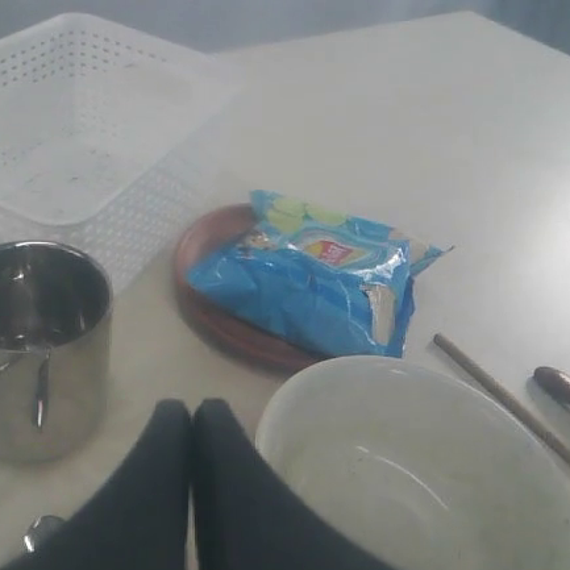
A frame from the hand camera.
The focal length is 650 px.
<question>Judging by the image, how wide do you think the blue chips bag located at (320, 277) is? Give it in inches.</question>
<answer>To grasp the blue chips bag located at (320, 277), the gripper must open about 3.9 in.</answer>
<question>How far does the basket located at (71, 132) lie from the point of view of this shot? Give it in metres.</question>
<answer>Measured from the camera, the basket located at (71, 132) is 0.511 m away.</answer>
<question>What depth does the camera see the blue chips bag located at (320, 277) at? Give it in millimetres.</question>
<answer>The blue chips bag located at (320, 277) appears at a camera distance of 330 mm.</answer>
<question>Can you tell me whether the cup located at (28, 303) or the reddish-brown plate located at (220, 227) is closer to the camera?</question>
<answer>Weighing the cup located at (28, 303) against the reddish-brown plate located at (220, 227) for camera distance, the nearer is the cup.</answer>
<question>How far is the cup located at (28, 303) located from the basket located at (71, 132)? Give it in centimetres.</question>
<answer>Straight-line distance, the cup located at (28, 303) to the basket located at (71, 132): 24.4 cm.</answer>
